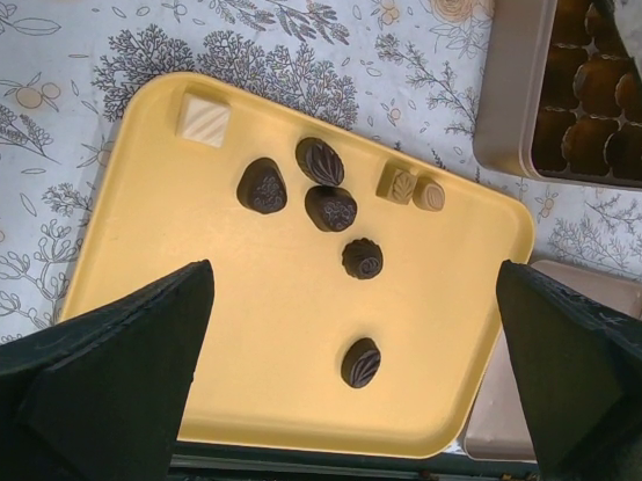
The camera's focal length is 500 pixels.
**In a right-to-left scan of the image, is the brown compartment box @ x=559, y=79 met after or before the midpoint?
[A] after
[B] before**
B

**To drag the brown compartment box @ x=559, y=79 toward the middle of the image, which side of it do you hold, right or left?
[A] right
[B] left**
B

